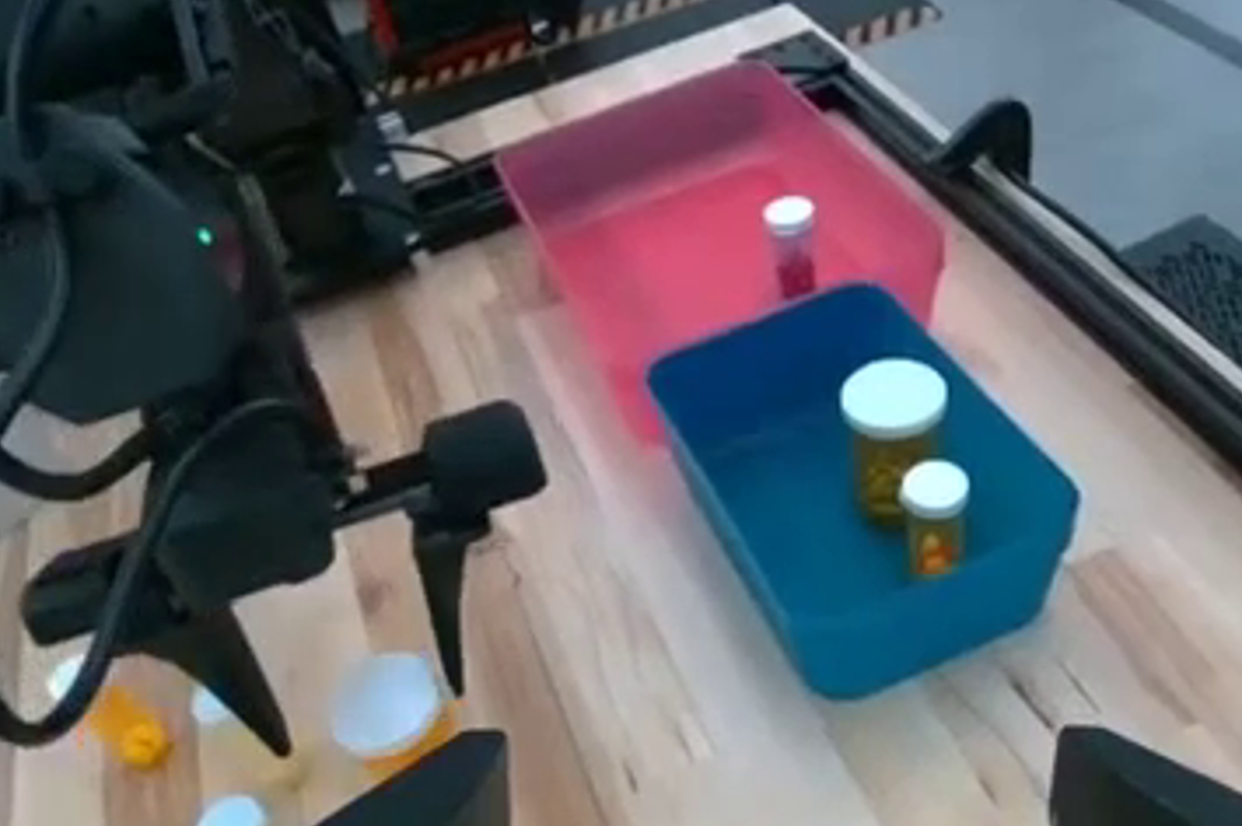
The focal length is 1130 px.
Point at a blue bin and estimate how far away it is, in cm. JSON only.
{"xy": [872, 624], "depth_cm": 44.5}
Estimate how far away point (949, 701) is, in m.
0.472
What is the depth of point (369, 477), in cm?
41.0
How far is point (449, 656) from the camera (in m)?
0.439
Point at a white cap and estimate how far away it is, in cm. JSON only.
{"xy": [897, 390], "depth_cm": 50.1}
